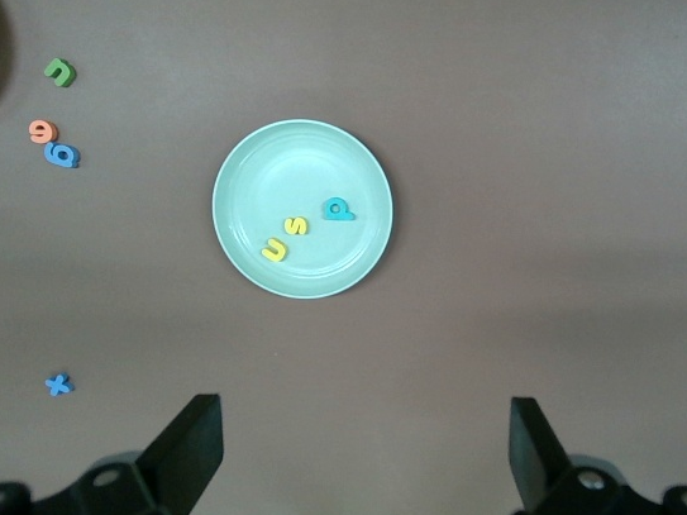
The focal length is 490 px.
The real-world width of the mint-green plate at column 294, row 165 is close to twenty centimetres.
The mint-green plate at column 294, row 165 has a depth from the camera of fifty-five centimetres.
